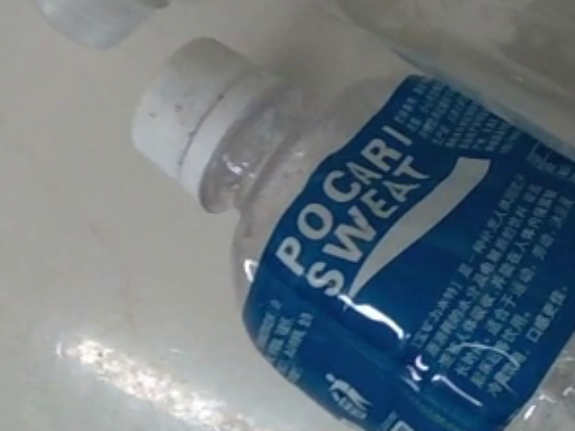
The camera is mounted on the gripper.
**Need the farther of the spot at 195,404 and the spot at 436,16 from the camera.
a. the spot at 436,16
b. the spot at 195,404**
b.

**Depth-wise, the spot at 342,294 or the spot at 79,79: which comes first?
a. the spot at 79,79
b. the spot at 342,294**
b.

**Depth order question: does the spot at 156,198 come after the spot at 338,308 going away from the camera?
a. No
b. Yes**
b.

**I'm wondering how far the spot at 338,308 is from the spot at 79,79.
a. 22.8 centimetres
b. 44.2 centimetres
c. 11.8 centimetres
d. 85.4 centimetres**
c.

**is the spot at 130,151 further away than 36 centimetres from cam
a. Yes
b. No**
b.

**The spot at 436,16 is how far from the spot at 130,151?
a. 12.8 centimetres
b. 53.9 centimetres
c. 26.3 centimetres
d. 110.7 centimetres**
a.

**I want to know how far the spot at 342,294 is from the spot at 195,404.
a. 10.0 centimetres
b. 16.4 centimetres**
a.

